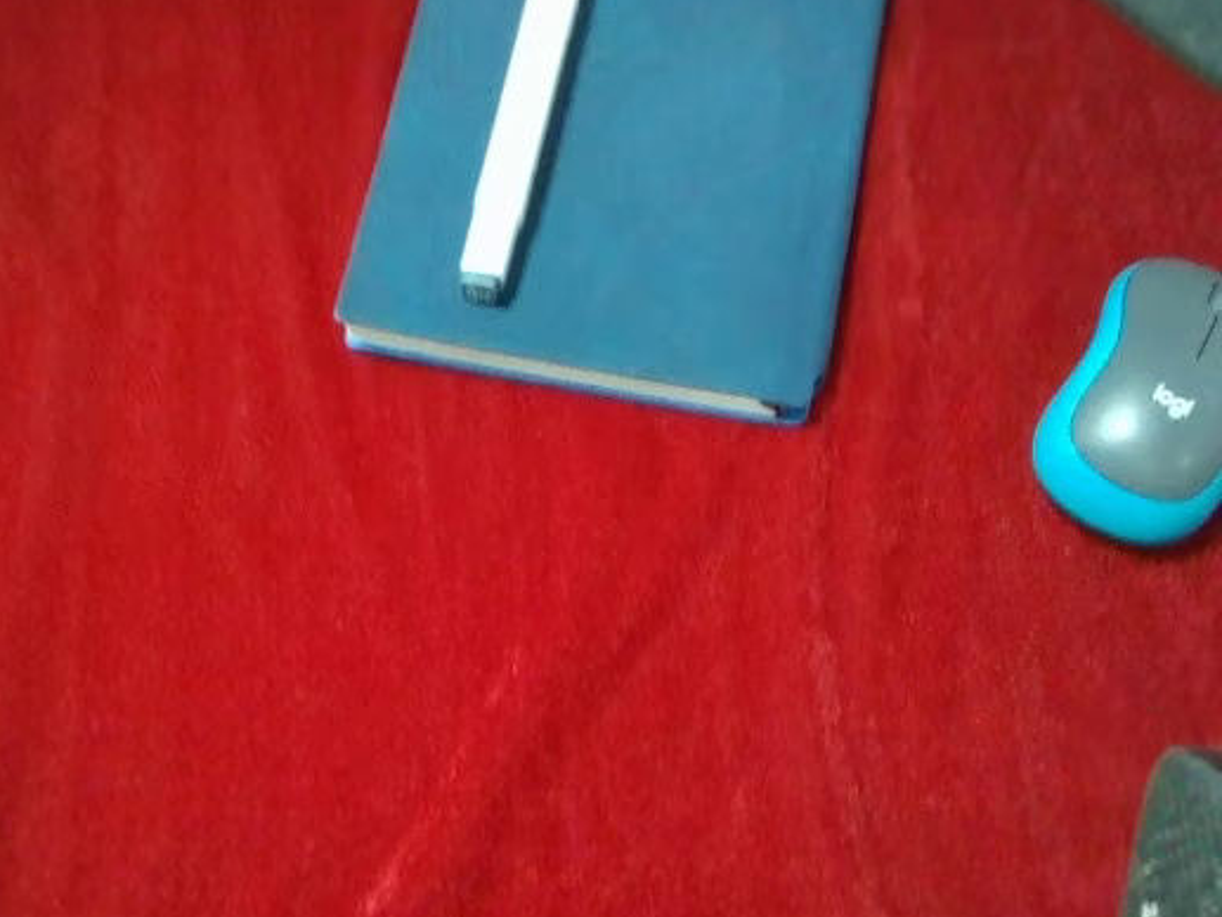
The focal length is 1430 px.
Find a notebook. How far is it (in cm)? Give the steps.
Pixel: (689, 232)
Opposite edges: (388, 115), (857, 191)
Span in pixels = sqrt((857 - 388)^2 + (191 - 115)^2) = 475 px
Physical span ≈ 15.8 cm
Distance from the camera = focal length * physical span / span in pixels = 1430 * 15.8 / 475 = 47.6 cm
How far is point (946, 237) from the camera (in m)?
0.480
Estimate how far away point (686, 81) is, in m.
0.488
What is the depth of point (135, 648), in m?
0.447
